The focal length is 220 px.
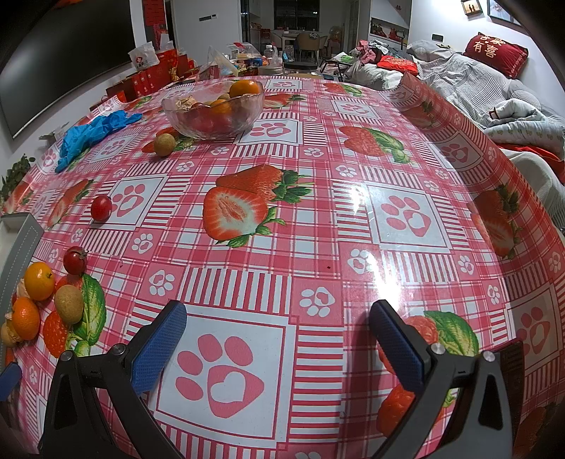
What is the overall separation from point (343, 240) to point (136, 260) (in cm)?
14.5

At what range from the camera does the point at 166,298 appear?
0.12 metres

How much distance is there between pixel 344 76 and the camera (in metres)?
1.69

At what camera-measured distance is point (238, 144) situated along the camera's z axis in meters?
0.21

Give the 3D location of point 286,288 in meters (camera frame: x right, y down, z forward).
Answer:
(0.006, 0.026, 0.121)

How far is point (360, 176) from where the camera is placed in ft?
0.59

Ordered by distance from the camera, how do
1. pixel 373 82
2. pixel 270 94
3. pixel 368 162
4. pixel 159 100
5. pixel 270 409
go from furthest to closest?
pixel 373 82
pixel 159 100
pixel 270 94
pixel 368 162
pixel 270 409

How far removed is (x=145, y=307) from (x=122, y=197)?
0.414 ft

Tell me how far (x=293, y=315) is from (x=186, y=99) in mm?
275

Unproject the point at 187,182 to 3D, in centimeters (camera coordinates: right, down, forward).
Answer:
(-8.0, -5.4, 17.9)

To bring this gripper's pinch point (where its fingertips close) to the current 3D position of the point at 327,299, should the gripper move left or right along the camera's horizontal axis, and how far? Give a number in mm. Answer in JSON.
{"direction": "right", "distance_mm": 27}

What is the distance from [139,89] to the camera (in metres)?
1.27

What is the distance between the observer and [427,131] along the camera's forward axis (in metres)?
0.25

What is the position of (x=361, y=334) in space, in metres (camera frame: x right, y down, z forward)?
(0.046, 0.050, 0.104)

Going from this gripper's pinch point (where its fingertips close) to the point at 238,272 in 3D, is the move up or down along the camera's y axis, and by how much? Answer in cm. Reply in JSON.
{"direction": "up", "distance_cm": 1.8}

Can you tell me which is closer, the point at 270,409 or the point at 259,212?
the point at 270,409

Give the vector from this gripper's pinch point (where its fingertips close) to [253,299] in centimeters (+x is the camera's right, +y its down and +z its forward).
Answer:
(-1.4, -0.4, -1.3)

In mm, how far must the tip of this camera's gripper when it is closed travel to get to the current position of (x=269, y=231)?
46

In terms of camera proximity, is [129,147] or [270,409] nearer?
[270,409]

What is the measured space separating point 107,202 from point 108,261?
0.06m

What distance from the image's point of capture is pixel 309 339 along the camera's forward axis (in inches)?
4.07

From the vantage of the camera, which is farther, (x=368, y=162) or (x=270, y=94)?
(x=270, y=94)

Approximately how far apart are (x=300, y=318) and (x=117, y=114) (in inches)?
19.70

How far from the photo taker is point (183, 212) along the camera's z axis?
15.7cm

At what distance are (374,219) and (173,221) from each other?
153 millimetres

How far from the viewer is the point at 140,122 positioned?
298 mm

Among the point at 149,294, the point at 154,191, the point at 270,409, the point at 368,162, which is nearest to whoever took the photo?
the point at 270,409
